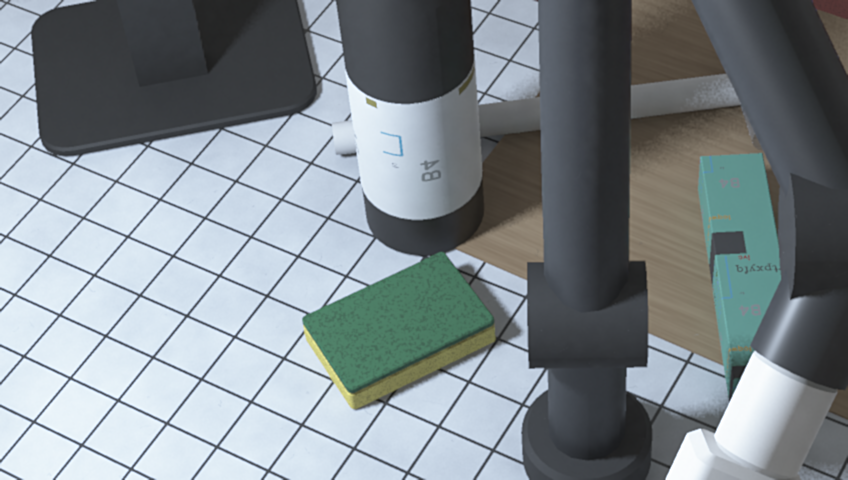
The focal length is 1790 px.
Q: Q: distance between the sponge at <398, 329> and the box at <738, 252>? [metres]
A: Roughly 0.24 metres
Q: Could you work out the distance between the spot at <559, 107> and the spot at <682, 297>? [metres]
A: Roughly 0.34 metres
Q: Estimate how far from the lens the box at <738, 252> is. [metres]
A: Roughly 1.23 metres
Q: Between the spot at <559, 107> and the sponge at <398, 329>, which is at greater depth?
A: The sponge at <398, 329>
Q: Of the spot at <725, 343> and the spot at <815, 38>, which one is farther from the camera?
A: The spot at <725, 343>
Q: distance from camera to the spot at <682, 297>? [metres]
A: Roughly 1.26 metres
